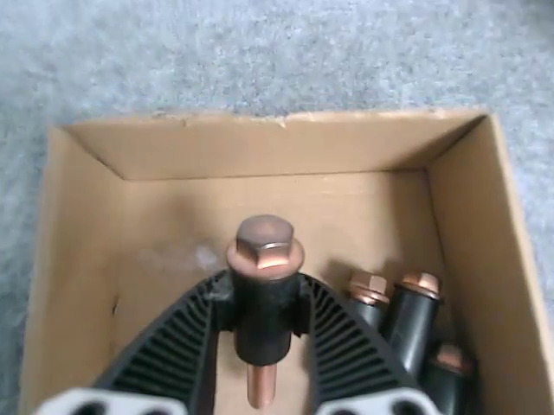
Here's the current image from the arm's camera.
Between the spot at (222,92) and the cardboard box at (260,147), the lens is nearest to the cardboard box at (260,147).
The camera sees the spot at (242,157) at a depth of 7 inches.
The depth of the spot at (489,300) is 6 inches.
The scene depth at the spot at (394,22) is 9 inches.
Relative to the camera, the spot at (455,324) sits at a depth of 7 inches.
From the cardboard box at (260,147) to the spot at (222,92) it is 2 inches.
Straight-line distance, the spot at (455,324) to the spot at (296,79): 6 inches.
The distance of the spot at (351,73) from the spot at (242,157) is about 3 inches.
